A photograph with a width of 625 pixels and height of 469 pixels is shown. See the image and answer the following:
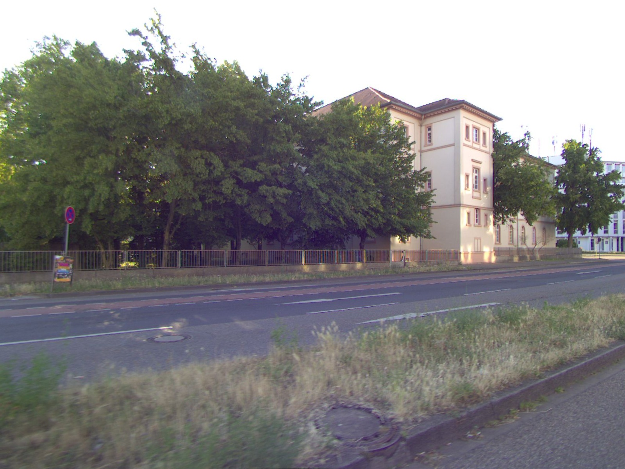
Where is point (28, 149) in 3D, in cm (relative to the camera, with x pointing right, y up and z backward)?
(-1146, 328, -1525)

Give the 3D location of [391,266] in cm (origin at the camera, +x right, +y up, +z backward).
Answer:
(472, -184, -2316)

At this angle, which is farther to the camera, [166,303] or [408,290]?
[408,290]

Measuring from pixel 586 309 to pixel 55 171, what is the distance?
17.5m

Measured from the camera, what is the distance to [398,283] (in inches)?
580

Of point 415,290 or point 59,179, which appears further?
point 59,179

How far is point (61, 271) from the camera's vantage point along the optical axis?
1328 cm

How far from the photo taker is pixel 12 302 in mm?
10505

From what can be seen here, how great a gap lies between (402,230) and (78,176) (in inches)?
825

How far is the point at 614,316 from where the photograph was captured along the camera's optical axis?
6.83 meters

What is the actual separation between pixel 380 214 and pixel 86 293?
55.2 ft

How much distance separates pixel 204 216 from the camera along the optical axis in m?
21.0

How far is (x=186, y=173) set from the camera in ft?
58.0

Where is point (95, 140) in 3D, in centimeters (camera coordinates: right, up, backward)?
(-966, 401, -1695)

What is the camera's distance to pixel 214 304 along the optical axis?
31.7ft

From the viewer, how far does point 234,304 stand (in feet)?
31.9

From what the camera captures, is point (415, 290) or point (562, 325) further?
point (415, 290)

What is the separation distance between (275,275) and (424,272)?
836 centimetres

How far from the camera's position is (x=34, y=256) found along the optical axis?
17.4 metres

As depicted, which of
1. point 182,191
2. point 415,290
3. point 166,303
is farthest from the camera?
point 182,191

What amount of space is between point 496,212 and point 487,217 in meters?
4.53

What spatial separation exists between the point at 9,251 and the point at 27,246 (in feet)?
2.98

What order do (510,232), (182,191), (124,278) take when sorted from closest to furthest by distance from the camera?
(124,278) → (182,191) → (510,232)
